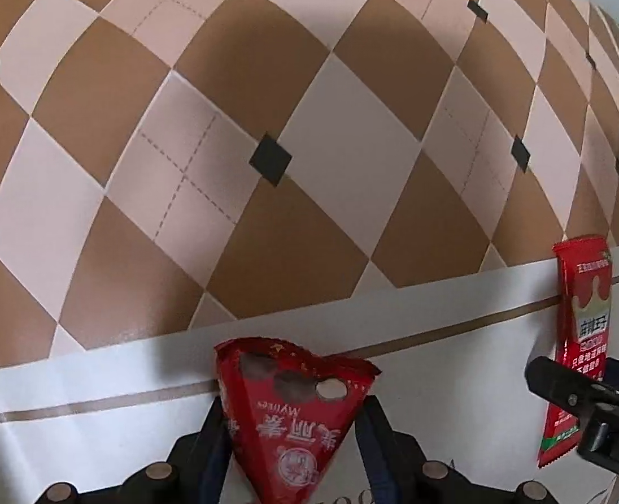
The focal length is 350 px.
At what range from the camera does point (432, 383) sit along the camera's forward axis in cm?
11.3

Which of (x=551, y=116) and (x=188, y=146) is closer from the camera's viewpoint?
(x=188, y=146)

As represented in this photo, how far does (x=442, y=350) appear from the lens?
114mm

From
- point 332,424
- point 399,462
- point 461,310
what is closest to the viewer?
point 399,462

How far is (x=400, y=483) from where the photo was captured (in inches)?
2.59

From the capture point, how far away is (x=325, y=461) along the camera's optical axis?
91 mm

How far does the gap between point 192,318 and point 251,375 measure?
0.078ft

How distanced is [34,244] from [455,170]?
0.468 ft

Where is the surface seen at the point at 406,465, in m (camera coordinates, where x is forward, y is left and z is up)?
(0.072, -0.025, -0.052)

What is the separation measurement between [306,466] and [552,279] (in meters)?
0.131

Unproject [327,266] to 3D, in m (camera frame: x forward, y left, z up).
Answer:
(0.105, -0.006, -0.004)

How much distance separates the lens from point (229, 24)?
0.318ft

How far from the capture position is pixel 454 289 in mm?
115

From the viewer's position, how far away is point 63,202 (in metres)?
0.087

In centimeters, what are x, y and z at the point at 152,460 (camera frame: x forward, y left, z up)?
(9.2, 5.3, -6.8)

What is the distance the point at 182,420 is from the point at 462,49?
17.4cm

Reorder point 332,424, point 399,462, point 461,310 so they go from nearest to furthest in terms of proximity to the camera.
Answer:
point 399,462
point 332,424
point 461,310

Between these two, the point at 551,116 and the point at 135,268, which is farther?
the point at 551,116

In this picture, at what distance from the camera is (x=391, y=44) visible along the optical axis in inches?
4.30

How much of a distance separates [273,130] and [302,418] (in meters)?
0.086

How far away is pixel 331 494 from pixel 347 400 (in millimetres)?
48

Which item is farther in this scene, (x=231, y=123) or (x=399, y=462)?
(x=231, y=123)

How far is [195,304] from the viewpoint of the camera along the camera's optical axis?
0.096m
